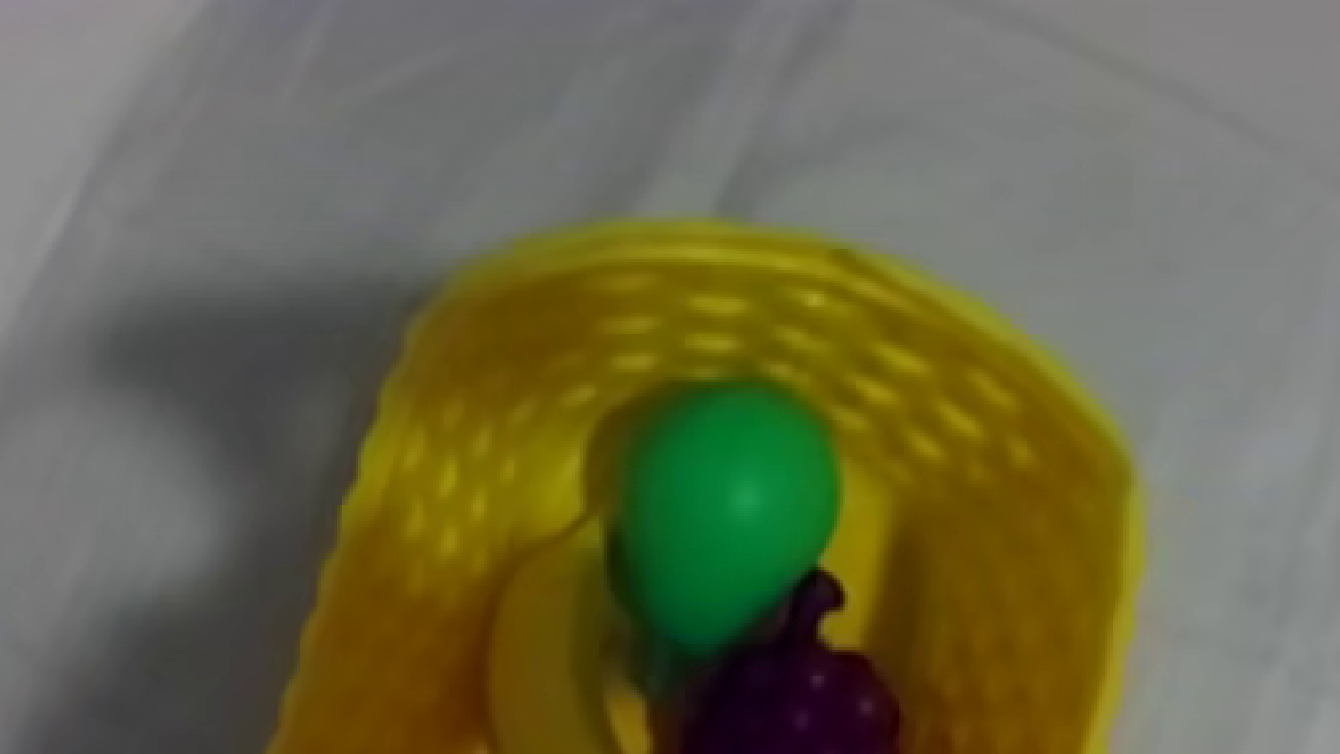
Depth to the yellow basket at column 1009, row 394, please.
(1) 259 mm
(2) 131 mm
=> 1
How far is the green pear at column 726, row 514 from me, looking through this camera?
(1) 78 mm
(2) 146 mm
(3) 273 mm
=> 3
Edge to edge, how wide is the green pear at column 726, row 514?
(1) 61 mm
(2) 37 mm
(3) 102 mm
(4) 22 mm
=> 1
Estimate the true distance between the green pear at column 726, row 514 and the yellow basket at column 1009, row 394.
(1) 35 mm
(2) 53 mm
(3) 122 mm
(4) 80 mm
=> 4
